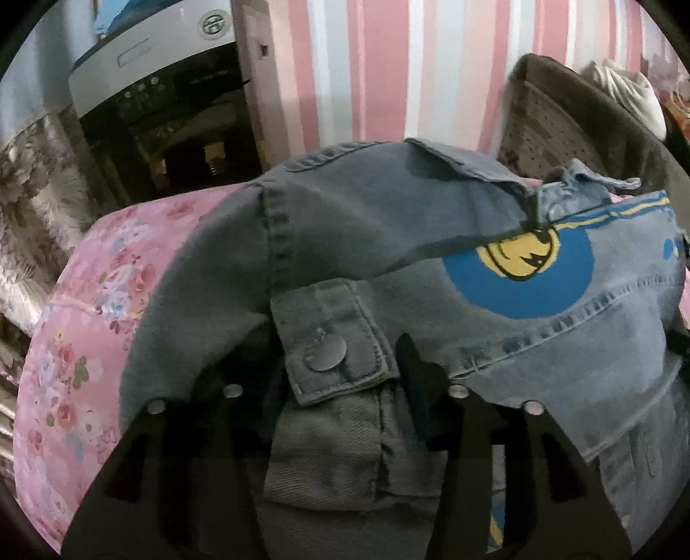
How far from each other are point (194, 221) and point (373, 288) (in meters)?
0.208

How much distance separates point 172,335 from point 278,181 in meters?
0.080

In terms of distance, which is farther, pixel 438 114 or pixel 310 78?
pixel 438 114

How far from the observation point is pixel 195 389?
0.253ft

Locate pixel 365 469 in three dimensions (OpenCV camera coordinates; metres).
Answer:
(0.007, 0.066, 0.074)

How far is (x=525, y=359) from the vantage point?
113 mm

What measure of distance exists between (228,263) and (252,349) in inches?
1.41

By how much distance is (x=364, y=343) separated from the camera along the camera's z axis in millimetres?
102

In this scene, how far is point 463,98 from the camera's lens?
56.6 cm

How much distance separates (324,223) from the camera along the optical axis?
0.119m

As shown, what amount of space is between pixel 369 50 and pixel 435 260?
644 millimetres

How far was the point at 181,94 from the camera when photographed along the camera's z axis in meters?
0.281

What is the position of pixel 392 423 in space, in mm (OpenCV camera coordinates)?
(18, 55, 88)

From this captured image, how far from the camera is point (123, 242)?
226 mm

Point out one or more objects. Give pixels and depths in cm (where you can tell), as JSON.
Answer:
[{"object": "light denim jacket", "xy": [367, 224], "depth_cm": 12.8}, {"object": "grey-and-white appliance", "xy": [151, 64]}, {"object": "pink floral bedspread", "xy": [86, 344]}, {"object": "buttoned sleeve cuff", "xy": [332, 340], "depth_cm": 10.3}]

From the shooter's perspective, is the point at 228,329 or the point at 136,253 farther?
the point at 136,253

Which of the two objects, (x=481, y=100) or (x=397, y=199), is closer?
(x=397, y=199)

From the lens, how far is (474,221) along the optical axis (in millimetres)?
146
